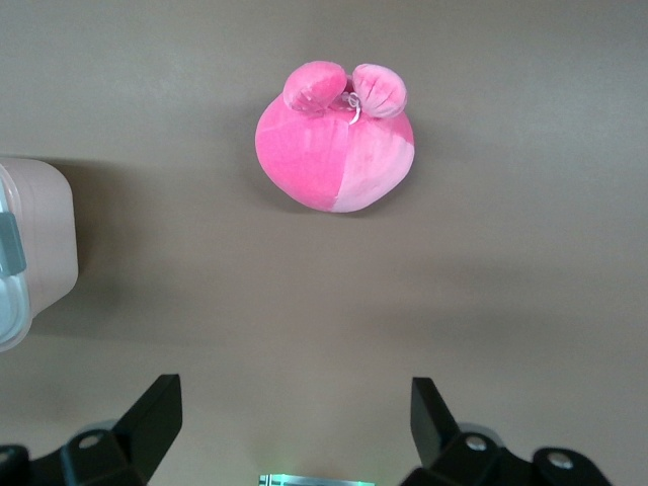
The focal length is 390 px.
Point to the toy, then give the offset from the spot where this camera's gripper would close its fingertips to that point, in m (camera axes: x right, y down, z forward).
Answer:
(334,142), offset (0.019, -0.163, 0.230)

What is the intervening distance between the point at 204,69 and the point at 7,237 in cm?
29.9

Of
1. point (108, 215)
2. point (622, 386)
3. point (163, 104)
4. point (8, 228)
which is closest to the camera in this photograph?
point (8, 228)

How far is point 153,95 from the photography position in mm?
518

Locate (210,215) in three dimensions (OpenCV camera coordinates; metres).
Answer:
(-0.164, -0.042, 0.553)

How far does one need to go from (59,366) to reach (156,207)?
0.307m

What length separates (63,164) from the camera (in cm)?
53.8

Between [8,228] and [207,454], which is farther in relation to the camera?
[207,454]

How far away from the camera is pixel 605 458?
636 mm

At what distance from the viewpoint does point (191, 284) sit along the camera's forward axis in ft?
1.889

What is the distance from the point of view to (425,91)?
20.26 inches

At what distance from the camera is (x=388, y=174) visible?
438mm

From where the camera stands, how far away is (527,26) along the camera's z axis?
496mm

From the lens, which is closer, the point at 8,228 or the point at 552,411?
the point at 8,228

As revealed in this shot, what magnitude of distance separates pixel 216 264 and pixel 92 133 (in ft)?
0.799

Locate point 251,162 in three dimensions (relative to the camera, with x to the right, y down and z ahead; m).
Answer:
(-0.103, -0.112, 0.537)

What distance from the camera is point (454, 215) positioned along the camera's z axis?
1.806 feet

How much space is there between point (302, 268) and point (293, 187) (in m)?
0.160
